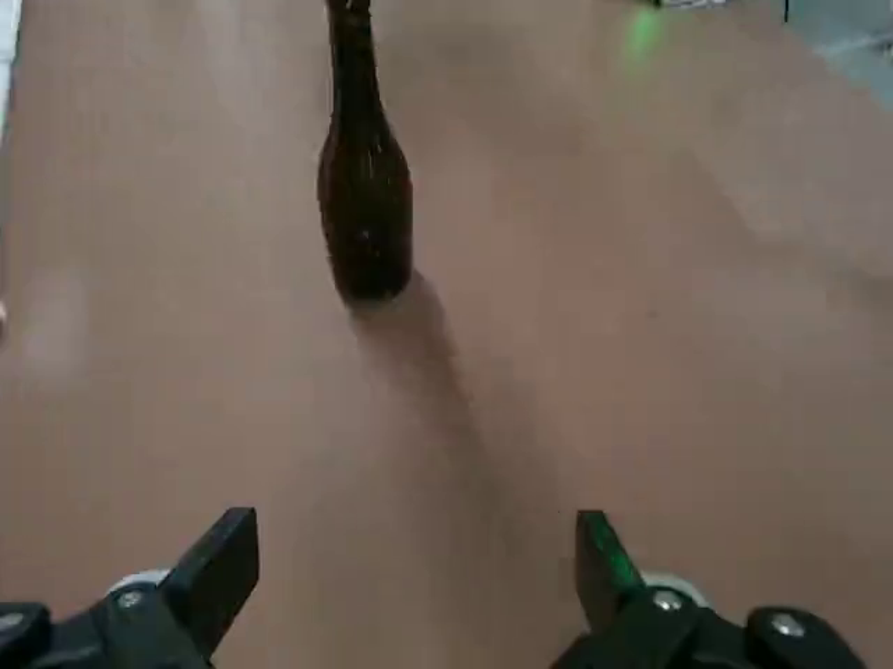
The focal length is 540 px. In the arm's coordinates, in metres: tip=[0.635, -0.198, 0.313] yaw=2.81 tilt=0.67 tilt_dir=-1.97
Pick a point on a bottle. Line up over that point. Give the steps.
Bottle: pixel (364, 187)
Going straight down, the gripper lands at: (424, 612)
Error right in the picture ~ -0.058 m
Error up in the picture ~ 0.307 m
Picture right, in the arm's axes = (cos(yaw), sin(yaw)) = (cos(2.81), sin(2.81)) = (-0.946, 0.326)
Picture up, in the arm's axes = (-sin(yaw), cos(yaw)) = (-0.326, -0.946)
Move = error right * picture right + error up * picture up = -0.058 * (-0.946, 0.326) + 0.307 * (-0.326, -0.946) = (-0.045, -0.309) m
Goal = tip + move = (0.635, -0.198) + (-0.045, -0.309) = (0.590, -0.507) m
Distance to move = sqrt((-0.045)**2 + (-0.309)**2) = 0.312 m
Lined up already (within 0.02 m)? 0.312 >= 0.02, so no
